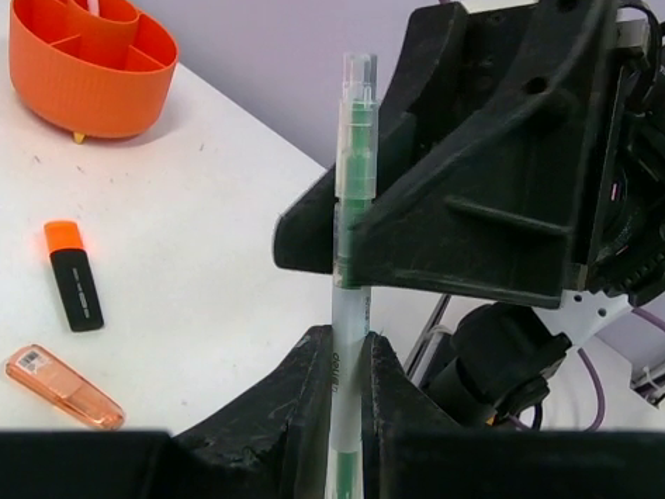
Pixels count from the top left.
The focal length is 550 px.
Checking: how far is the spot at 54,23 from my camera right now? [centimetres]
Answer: approximately 55.3 centimetres
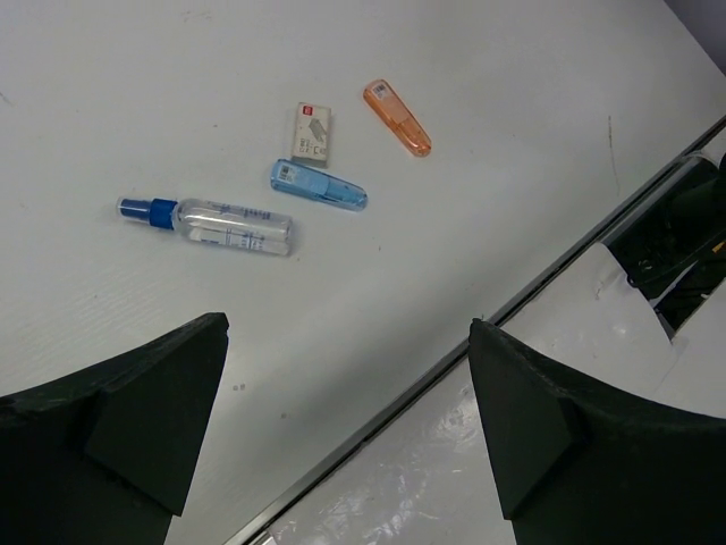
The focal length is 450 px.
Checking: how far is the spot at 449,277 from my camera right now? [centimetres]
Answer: approximately 40.5 centimetres
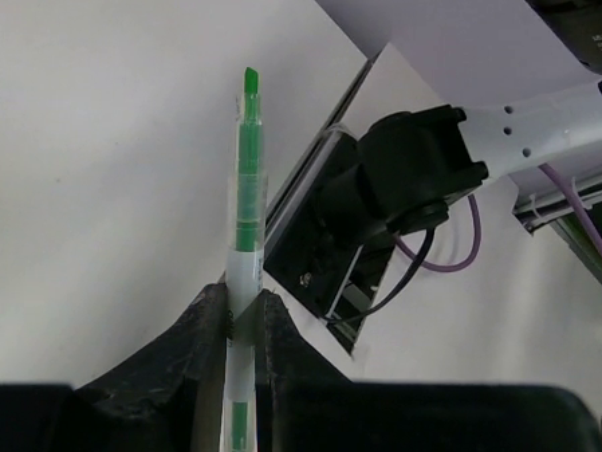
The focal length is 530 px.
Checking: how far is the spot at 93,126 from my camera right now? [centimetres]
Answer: approximately 38.7 centimetres
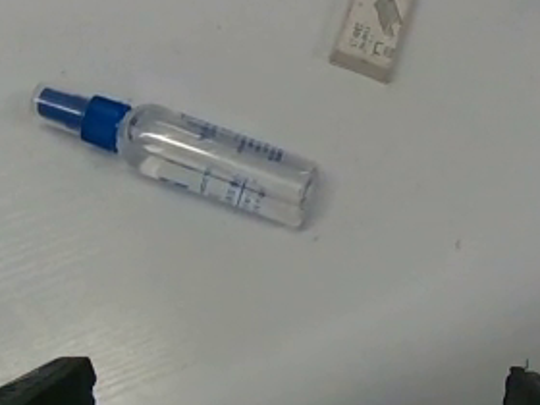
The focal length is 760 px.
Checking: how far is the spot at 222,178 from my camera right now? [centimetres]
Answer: approximately 34.6 centimetres
